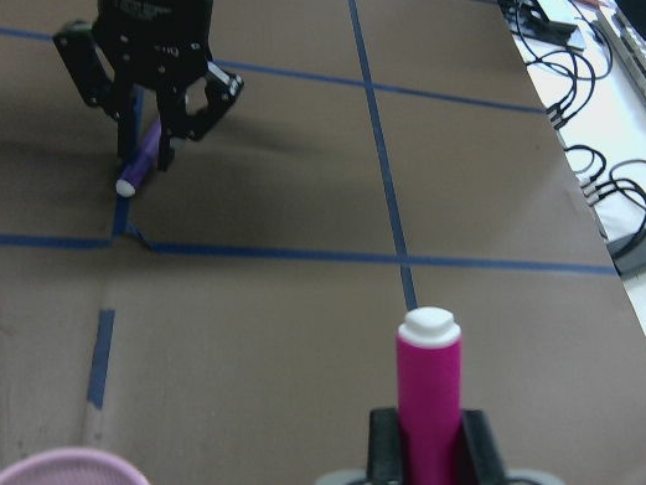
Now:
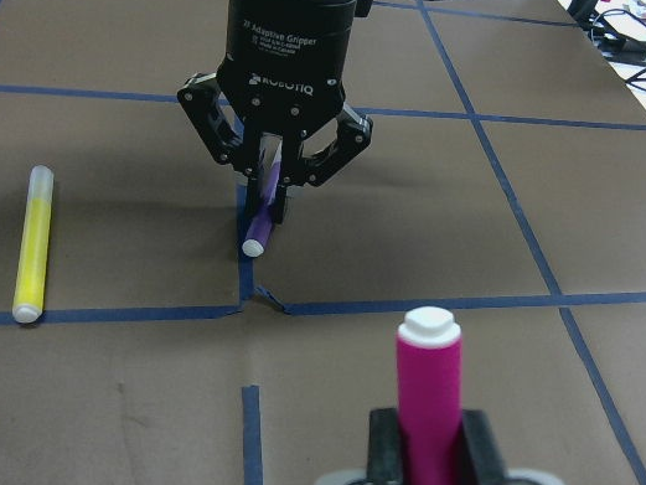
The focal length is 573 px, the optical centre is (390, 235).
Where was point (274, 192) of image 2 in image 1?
[157, 142]
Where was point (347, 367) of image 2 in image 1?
[198, 301]
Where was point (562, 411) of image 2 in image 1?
[379, 351]
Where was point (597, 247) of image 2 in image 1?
[451, 216]
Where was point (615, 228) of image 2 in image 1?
[473, 201]
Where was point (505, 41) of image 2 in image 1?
[420, 12]
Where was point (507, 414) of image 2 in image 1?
[331, 350]
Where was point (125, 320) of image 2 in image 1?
[4, 245]
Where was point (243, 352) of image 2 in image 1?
[107, 281]
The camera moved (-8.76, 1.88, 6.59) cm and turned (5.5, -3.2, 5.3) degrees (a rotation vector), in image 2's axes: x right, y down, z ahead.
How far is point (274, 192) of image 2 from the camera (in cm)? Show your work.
Match in image 1: (157, 142)
Lens distortion: small
Without the rotation = (157, 142) rotated by (-5.5, 3.2, -5.3) degrees = (191, 219)
Disparity in x = 191 − 274 = -83 px
Pixels from centre = 191 − 390 = -199 px
Depth = (focal length × move right − pixels from centre × move ahead) ÷ disparity = (573 × (-8.76) − (-199) × 6.59) ÷ (-83) = (-5019.48 − (-1311.41)) ÷ (-83) = -3708.07 ÷ (-83) = 44.7 cm
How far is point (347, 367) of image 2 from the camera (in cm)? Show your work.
Match in image 1: (198, 301)
Lens distortion: small
Without the rotation = (198, 301) rotated by (-5.5, 3.2, -5.3) degrees = (239, 372)
Disparity in x = 239 − 347 = -108 px
Pixels from centre = 239 − 390 = -151 px
Depth = (focal length × move right − pixels from centre × move ahead) ÷ disparity = (573 × (-8.76) − (-151) × 6.59) ÷ (-108) = (-5019.48 − (-995.09)) ÷ (-108) = -4024.39 ÷ (-108) = 37.3 cm
